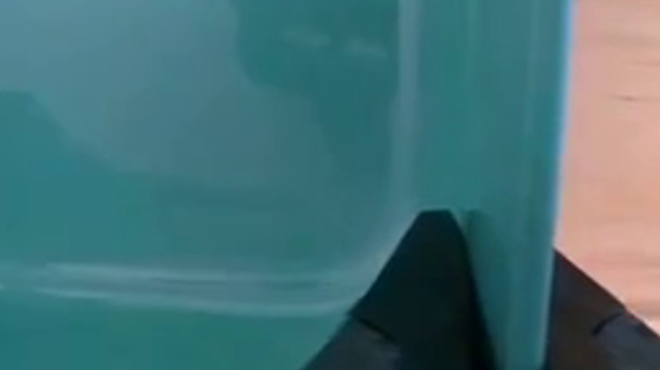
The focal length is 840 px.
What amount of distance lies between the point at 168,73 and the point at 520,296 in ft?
0.324

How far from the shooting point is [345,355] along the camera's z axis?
0.071 m

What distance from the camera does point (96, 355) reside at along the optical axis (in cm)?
16.6

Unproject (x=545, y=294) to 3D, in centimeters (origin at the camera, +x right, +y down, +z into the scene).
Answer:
(1.9, 0.9, 7.3)

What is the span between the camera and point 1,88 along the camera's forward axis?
16.3 cm

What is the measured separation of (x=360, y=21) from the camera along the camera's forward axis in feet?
0.474

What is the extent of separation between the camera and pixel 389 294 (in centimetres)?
8.2

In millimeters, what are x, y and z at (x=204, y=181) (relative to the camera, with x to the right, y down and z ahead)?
(-24, -1, 163)

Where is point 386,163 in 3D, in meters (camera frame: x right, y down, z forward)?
(0.011, -0.004, 0.154)

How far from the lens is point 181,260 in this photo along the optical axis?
6.72 inches

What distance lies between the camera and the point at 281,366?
163 mm

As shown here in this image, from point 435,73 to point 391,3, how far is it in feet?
0.047

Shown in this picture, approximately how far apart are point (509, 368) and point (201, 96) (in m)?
0.095

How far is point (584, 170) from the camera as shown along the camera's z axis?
15.0 cm

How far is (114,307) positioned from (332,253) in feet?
0.154

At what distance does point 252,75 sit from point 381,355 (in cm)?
9.1

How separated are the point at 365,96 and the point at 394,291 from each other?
72 mm

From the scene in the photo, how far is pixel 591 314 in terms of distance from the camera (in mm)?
77
